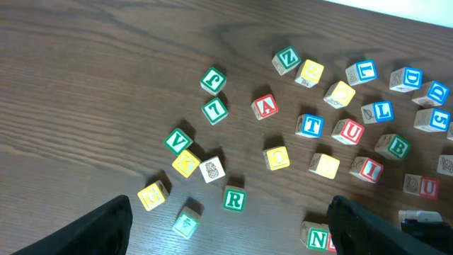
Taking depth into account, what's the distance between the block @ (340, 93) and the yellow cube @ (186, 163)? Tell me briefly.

I'd say 10 inches.

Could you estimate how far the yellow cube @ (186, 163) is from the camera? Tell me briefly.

I'd say 13 inches.

